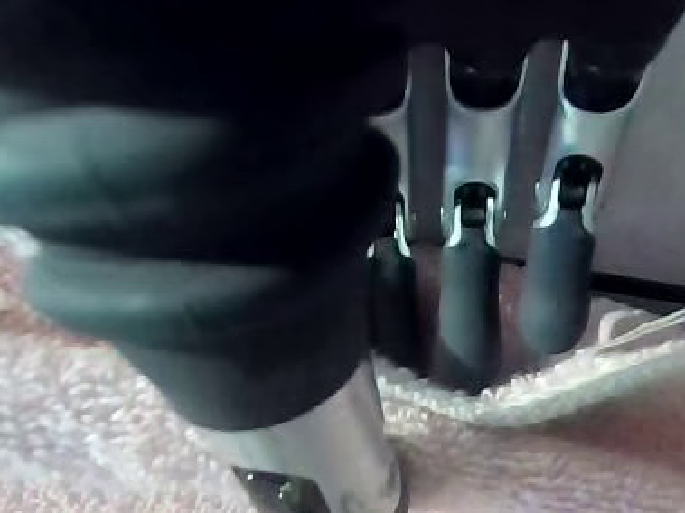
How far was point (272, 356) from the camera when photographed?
0.192 ft

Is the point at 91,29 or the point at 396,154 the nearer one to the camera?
the point at 91,29

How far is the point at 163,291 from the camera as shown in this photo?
2.03 inches

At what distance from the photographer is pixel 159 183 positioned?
0.045m

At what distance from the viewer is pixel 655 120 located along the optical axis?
0.133 metres

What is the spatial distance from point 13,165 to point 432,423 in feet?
0.260

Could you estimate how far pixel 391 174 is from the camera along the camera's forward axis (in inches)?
2.30

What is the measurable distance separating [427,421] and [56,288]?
71mm

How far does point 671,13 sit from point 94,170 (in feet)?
0.186

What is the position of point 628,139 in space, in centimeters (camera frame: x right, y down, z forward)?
(7.1, -2.9, 13.2)

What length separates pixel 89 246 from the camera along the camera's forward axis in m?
0.050

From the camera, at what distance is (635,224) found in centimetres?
13.2

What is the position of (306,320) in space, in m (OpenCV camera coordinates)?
(-0.004, 0.007, 0.057)

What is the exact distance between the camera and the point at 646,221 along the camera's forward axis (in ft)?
0.431

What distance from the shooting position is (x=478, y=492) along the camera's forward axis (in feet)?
0.326

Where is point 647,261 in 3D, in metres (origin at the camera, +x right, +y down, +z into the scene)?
(0.077, 0.001, 0.130)

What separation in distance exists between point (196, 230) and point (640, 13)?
4.8cm
